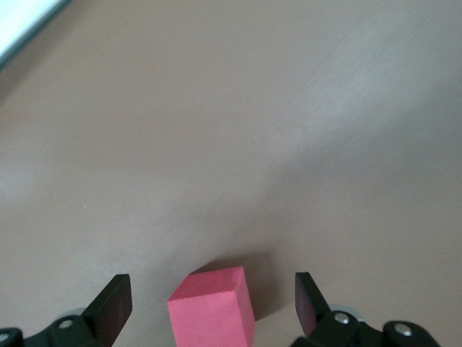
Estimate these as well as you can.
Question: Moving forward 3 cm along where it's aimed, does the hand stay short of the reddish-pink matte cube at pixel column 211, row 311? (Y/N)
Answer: Y

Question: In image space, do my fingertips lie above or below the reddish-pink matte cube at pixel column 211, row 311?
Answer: above

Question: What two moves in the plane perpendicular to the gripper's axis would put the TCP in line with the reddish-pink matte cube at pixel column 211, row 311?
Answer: left: 0.6 cm, down: 6.0 cm

